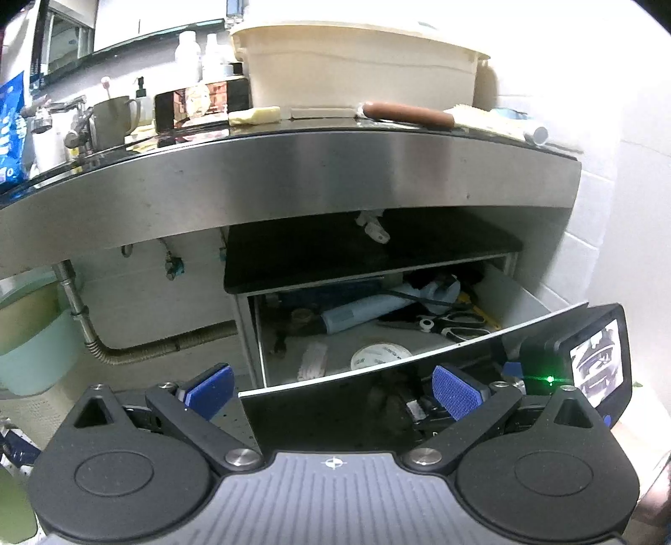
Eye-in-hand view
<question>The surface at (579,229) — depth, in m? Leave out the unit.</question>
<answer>0.343</answer>
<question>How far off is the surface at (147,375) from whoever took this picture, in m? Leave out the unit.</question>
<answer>0.899</answer>
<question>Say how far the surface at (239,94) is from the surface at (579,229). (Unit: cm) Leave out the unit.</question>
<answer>56.4</answer>
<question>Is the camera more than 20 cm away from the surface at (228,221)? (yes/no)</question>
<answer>Yes</answer>
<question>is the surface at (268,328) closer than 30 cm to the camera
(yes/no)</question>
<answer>No</answer>
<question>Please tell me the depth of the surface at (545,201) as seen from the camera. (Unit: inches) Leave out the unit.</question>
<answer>12.8</answer>
